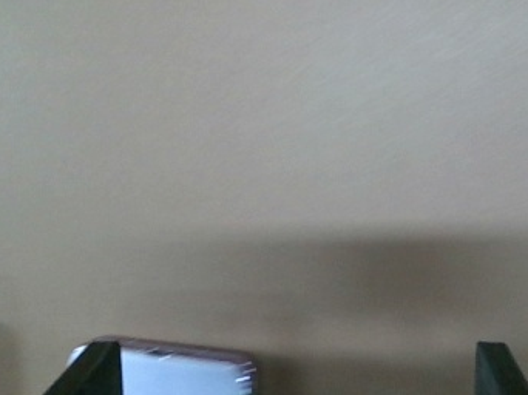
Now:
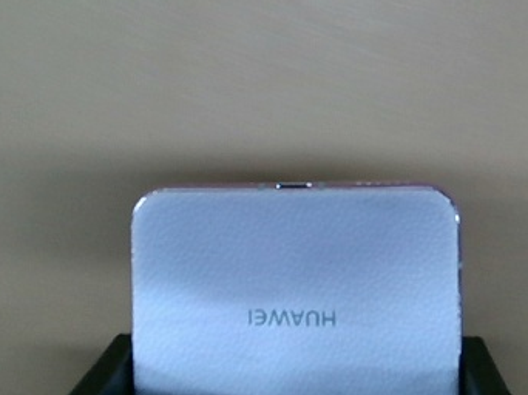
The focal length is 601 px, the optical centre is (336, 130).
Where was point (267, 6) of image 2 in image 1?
out of view
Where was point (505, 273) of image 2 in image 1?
out of view
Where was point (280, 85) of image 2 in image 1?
out of view
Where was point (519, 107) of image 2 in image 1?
out of view
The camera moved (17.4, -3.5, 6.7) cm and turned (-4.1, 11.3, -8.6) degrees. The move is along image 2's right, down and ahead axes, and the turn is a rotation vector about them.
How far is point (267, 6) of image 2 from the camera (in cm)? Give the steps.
Same point in image 1: out of view, so can't triangulate
Depth by eye ≈ 17.2 cm
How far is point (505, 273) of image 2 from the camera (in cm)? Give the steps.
Same point in image 1: out of view, so can't triangulate
Depth by eye ≈ 17.9 cm
